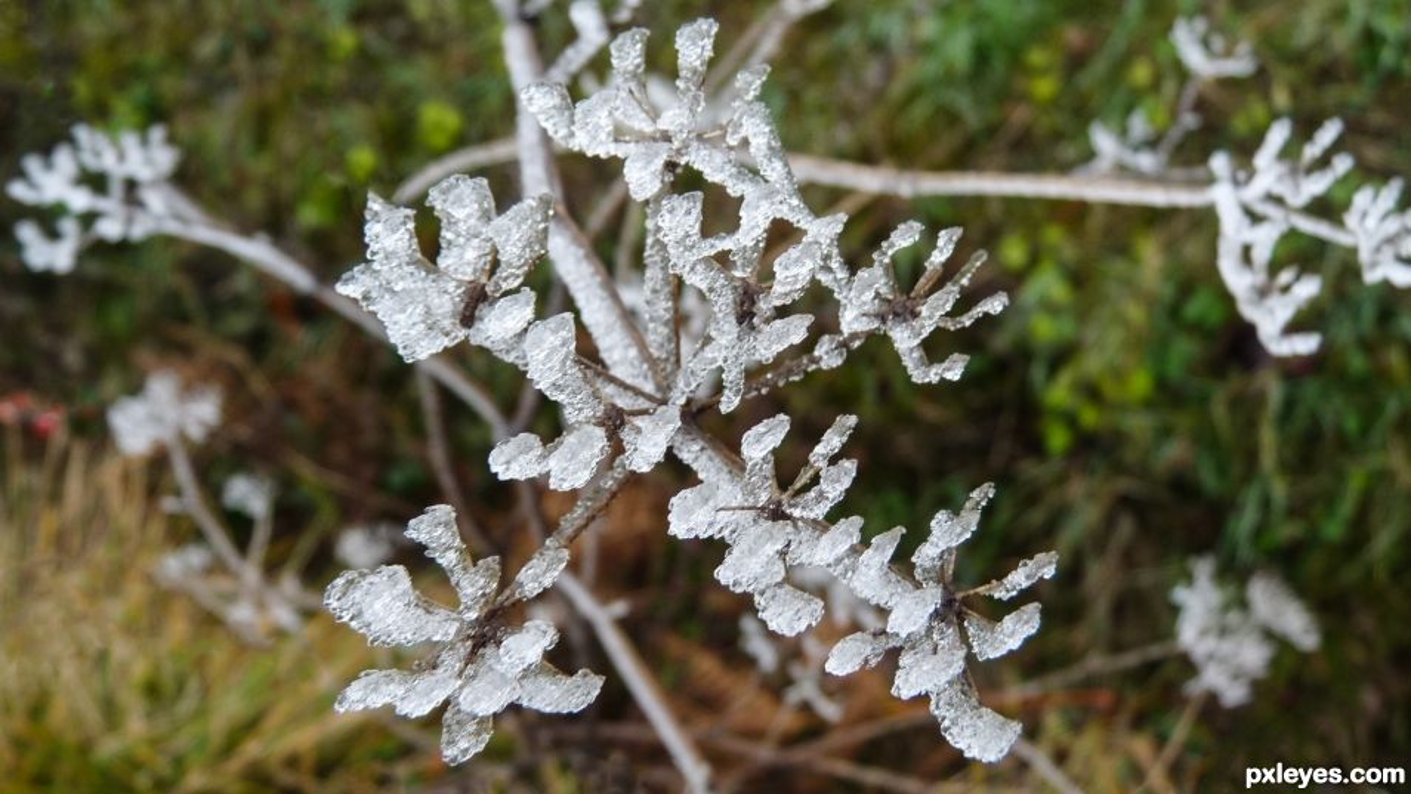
What gripper opening do I need for the frozen flower seen at [457, 638]? approximately 2.4 centimeters
distance camera the frozen flower seen at [457, 638] approximately 14.9 centimeters
